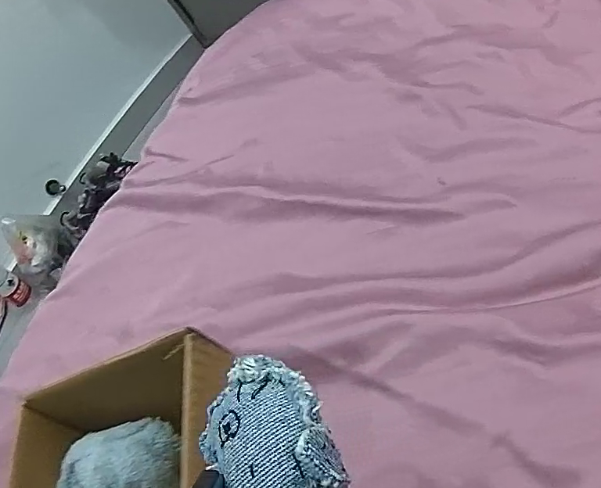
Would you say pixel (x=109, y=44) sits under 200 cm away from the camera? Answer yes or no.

Yes.

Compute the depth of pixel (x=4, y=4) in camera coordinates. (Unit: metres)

1.264 m.

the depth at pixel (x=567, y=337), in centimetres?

28.3 cm.

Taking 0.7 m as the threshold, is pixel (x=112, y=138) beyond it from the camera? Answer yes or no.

Yes.

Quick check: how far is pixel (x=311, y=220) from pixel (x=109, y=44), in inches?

52.8 in.

